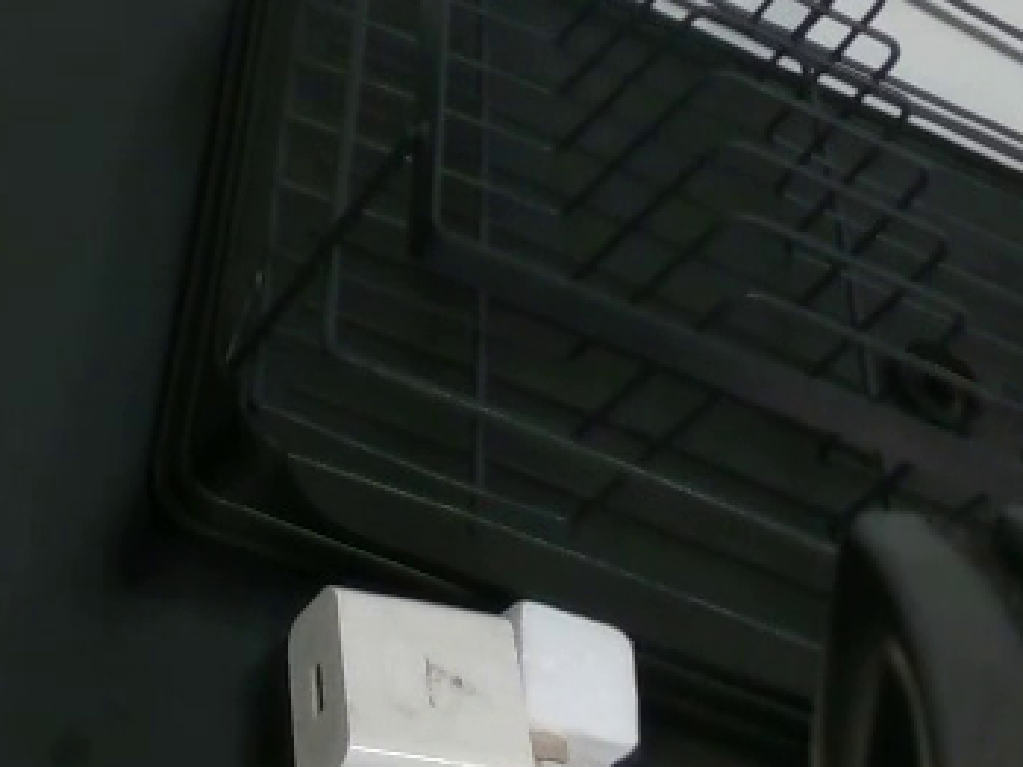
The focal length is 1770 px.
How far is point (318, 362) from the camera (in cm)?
54.1
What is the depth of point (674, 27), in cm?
77.1
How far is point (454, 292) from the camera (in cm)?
60.0
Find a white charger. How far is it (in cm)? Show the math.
Location: (430, 706)
Endpoints: (291, 694), (636, 721)
Apparent size = sqrt((636 - 291)**2 + (721 - 694)**2) = 346 px
Actual size ~ 9.6 cm
Distance from the camera = focal length * actual size / apparent size = 1770 * 9.6 / 346 = 49.1 cm
